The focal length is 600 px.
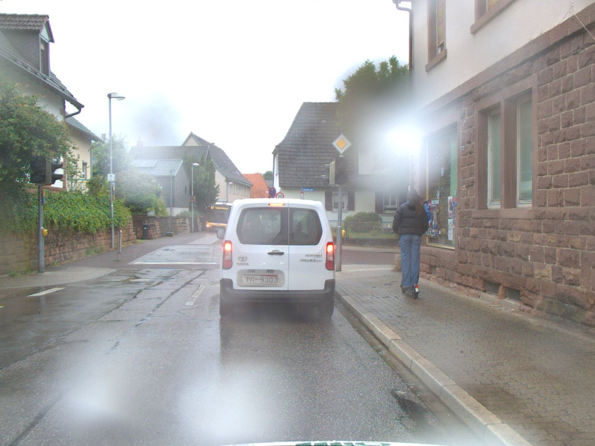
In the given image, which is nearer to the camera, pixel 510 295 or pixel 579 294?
pixel 579 294

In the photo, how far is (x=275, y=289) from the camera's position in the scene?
8.76 metres

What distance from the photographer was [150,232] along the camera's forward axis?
37.6 m

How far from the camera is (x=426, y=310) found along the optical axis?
30.5 feet

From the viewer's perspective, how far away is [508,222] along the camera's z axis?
9.19 meters

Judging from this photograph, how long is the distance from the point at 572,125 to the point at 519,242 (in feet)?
6.76

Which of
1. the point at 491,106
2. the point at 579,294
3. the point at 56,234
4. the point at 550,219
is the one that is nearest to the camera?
the point at 579,294

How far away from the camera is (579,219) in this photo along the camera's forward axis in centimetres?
716

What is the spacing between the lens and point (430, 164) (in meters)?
14.1

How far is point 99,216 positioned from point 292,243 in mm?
16655

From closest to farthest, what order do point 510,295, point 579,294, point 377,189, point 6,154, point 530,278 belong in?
point 579,294, point 530,278, point 510,295, point 6,154, point 377,189

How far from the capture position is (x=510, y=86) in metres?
9.12

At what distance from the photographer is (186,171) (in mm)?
62302

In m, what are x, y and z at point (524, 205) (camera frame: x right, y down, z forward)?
(3.50, -0.26, 9.17)

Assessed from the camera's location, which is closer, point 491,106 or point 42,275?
point 491,106

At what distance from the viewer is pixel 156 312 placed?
9819mm

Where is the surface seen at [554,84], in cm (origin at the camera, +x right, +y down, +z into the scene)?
(340, -175, 785)

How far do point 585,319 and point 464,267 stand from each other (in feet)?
13.4

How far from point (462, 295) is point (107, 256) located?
49.8 feet

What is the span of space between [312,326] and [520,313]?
297 cm

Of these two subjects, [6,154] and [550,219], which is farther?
[6,154]

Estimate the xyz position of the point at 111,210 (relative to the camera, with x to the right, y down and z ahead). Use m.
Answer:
(-7.97, -0.52, 25.84)

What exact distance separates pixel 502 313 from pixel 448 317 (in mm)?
813
